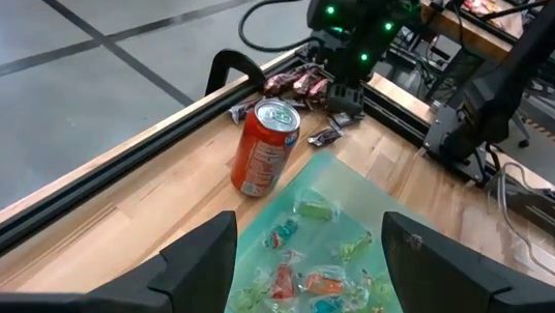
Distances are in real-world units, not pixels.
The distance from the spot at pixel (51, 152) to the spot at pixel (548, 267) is 1.6 m.
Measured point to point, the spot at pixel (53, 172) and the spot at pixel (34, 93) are 0.5 m apart.
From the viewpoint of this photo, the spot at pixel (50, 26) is 1.9 m away.
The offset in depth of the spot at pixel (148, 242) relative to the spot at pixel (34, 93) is -1.2 m.
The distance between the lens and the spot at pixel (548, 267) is 0.5 m.
